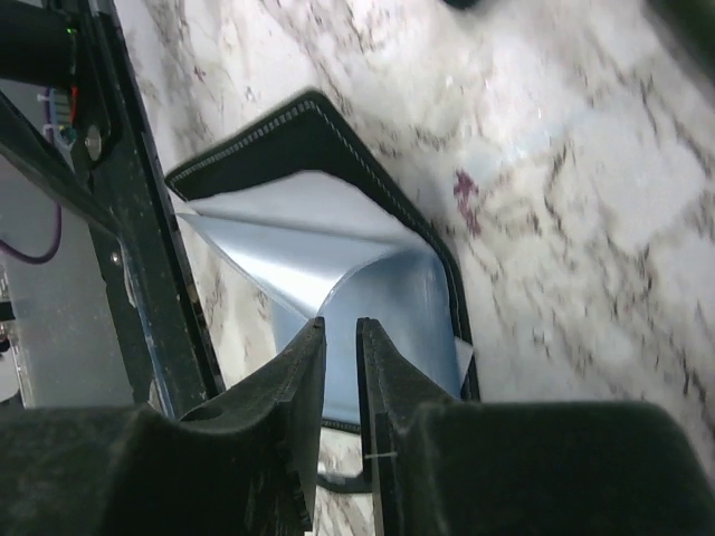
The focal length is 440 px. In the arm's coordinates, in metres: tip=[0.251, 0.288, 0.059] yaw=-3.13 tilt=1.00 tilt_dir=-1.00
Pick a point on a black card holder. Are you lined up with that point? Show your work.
Black card holder: pixel (304, 136)
Where the gripper would land if it went straight down: (412, 311)
Offset right in the picture ≈ -0.007 m
Offset up in the picture ≈ 0.063 m
Picture right, in the arm's axes = (cos(yaw), sin(yaw)) = (cos(-3.13), sin(-3.13)) = (-1.000, -0.012)
Picture up, in the arm's axes = (-sin(yaw), cos(yaw)) = (0.012, -1.000)
Move = offset right * picture right + offset up * picture up = -0.007 * (-1.000, -0.012) + 0.063 * (0.012, -1.000) = (0.008, -0.063) m
Goal = tip + move = (0.251, 0.288) + (0.008, -0.063) = (0.259, 0.225) m
Distance to move = sqrt(0.008^2 + (-0.063)^2) = 0.064 m
Lined up (within 0.02 m)? 0.064 >= 0.02, so no
